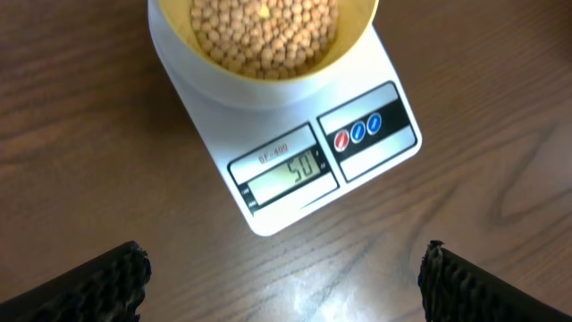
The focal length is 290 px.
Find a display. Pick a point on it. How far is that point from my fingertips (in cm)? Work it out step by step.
Where the fingertips would meet: at (285, 264), depth ≈ 9.5 cm
Display: at (298, 169), depth ≈ 21.2 cm
Ahead = object depth − fingertip depth = 21.2 − 9.5 = 11.7 cm
Right of the fingertips ≈ 0.8 cm
Down from the fingertips ≈ -2.8 cm
Total distance = √(ahead² + right² + down²) = √(11.7² + 0.8² + (-2.8)²) = 12.1 cm
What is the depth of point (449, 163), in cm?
24.9
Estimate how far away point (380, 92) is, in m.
0.218
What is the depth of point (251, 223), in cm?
20.8
